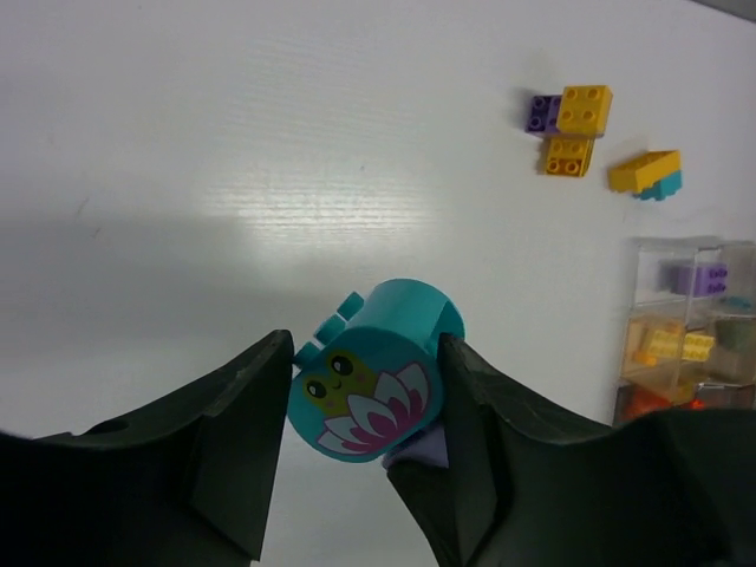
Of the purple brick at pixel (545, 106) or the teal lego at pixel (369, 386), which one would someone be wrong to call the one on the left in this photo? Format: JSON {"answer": "the purple brick"}
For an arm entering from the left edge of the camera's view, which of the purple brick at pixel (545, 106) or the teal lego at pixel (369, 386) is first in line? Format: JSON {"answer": "the teal lego"}
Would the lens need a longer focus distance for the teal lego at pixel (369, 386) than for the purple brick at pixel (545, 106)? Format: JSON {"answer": "no"}
